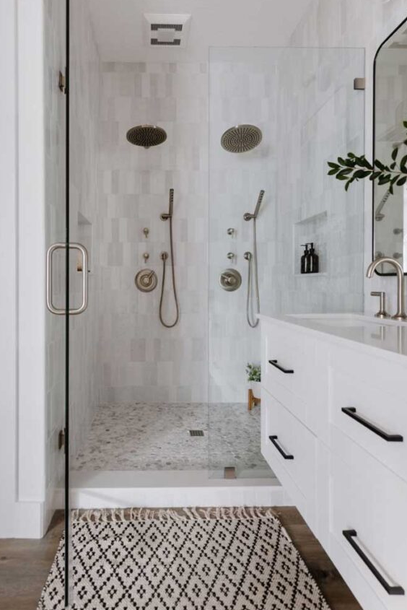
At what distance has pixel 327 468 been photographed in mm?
1207

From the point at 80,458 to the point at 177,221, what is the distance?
195 centimetres

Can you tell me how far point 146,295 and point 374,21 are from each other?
2435 mm

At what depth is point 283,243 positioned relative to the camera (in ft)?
7.20

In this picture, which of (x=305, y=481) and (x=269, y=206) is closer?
(x=305, y=481)

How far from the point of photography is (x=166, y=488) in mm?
2141

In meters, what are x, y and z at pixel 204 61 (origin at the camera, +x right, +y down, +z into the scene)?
(0.01, -1.91, 3.65)

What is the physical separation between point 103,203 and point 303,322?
2541mm

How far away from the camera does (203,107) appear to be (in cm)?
370

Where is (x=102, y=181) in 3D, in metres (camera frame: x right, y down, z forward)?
(-0.80, -0.97, 3.69)

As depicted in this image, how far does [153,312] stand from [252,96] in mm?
1996

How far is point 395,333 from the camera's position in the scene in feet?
4.05

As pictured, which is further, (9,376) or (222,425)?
(222,425)

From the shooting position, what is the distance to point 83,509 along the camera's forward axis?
211 cm

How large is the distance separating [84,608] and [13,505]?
63 centimetres

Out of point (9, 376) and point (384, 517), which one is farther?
point (9, 376)

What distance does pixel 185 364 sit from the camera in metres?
3.75

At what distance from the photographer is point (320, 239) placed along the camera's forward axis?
2.18 metres

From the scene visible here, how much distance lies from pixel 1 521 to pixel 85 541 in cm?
36

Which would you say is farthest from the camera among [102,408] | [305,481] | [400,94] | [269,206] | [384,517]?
[102,408]

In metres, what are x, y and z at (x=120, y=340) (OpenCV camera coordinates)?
(-0.66, 0.28, 3.76)

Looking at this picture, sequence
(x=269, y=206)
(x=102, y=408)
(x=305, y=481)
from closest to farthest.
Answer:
(x=305, y=481), (x=269, y=206), (x=102, y=408)

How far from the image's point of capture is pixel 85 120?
3.04 metres
